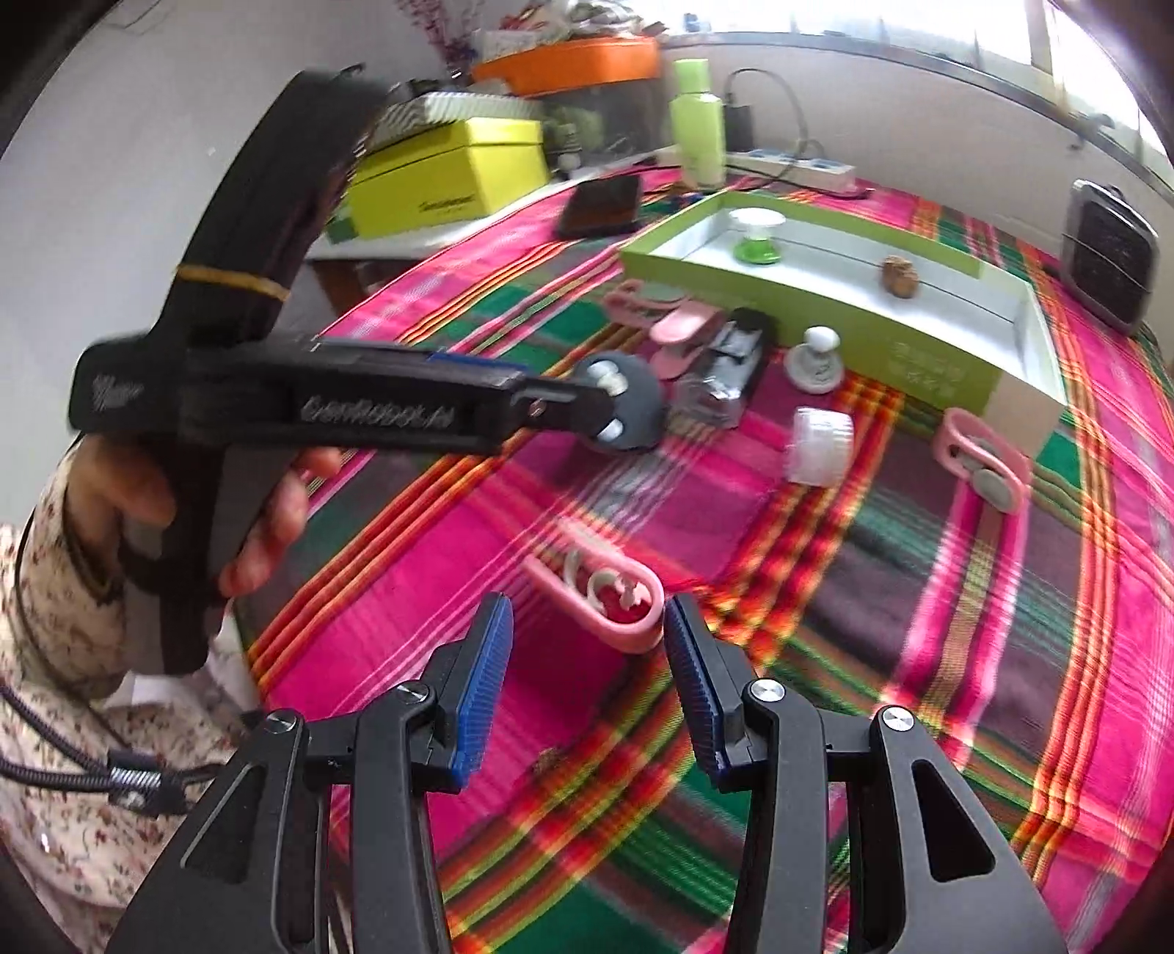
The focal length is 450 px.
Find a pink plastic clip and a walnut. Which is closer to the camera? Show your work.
Pink plastic clip: at (633, 581), depth ≈ 13.2 cm
Walnut: at (899, 276), depth ≈ 20.2 cm
Depths: 13.2 < 20.2
Answer: pink plastic clip
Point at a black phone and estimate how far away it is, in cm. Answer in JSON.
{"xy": [601, 207], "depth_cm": 35.7}
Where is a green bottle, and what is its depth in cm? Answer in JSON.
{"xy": [698, 124], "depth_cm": 33.3}
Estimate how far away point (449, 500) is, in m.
0.182
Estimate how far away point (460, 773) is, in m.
0.065
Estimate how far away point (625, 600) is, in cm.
13.5
